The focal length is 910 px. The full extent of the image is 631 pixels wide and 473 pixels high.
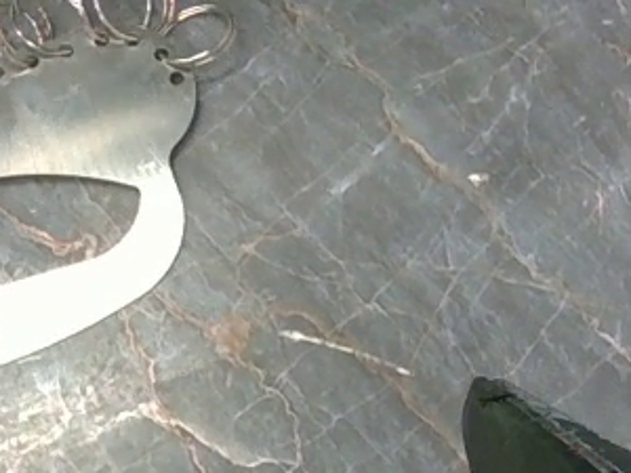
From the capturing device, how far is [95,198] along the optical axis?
24.0cm

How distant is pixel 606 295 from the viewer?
0.777 feet

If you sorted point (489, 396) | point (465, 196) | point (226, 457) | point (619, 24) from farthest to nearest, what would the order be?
point (619, 24) → point (465, 196) → point (226, 457) → point (489, 396)

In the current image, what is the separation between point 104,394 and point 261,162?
0.244 ft

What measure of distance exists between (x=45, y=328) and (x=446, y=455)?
105 millimetres

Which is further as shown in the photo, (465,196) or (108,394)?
(465,196)

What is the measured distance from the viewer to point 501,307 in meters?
0.234

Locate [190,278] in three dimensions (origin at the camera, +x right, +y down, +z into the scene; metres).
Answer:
(-0.033, 0.011, 0.233)

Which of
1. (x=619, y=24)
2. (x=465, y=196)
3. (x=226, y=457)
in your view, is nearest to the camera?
(x=226, y=457)

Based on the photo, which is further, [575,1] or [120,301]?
[575,1]

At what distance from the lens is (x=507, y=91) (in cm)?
25.7

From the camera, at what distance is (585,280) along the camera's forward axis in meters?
0.238

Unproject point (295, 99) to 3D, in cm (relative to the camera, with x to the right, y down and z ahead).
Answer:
(-0.6, -3.7, 25.3)

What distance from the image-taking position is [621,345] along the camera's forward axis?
232 mm

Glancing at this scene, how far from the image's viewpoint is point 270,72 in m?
0.256

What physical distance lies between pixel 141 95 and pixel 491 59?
0.096 metres

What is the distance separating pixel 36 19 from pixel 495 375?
16.0 centimetres

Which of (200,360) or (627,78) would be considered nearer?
(200,360)

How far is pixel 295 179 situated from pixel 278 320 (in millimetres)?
39

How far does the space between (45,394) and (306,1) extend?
0.132m

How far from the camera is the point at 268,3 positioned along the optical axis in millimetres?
264

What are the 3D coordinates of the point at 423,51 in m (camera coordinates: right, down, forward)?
(0.029, -0.051, 0.261)

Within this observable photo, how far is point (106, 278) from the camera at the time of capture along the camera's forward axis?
232mm
